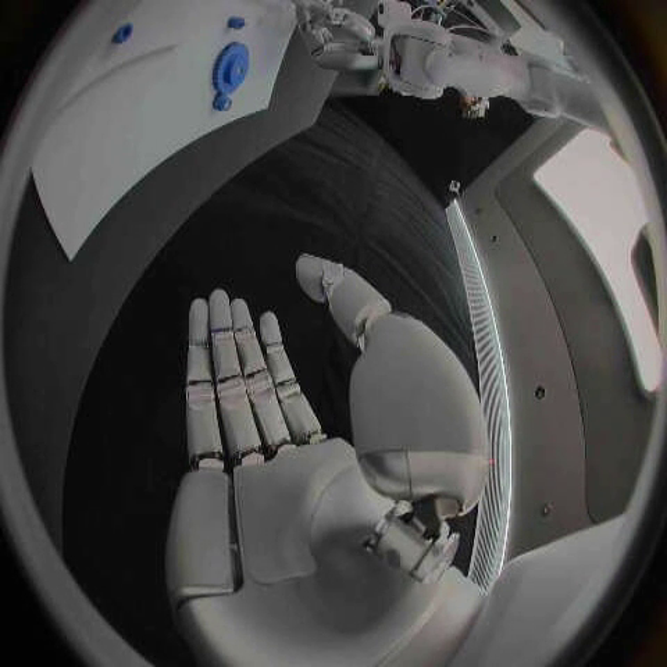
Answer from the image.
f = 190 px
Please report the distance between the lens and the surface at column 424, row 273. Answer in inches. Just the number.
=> 52.3
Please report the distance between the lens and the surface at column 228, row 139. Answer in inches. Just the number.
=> 9.2
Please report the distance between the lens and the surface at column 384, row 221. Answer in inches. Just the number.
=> 49.6
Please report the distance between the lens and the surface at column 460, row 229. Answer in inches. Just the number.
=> 76.6
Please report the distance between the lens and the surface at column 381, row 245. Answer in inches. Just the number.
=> 45.6
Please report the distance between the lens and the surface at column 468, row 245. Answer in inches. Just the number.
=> 72.6
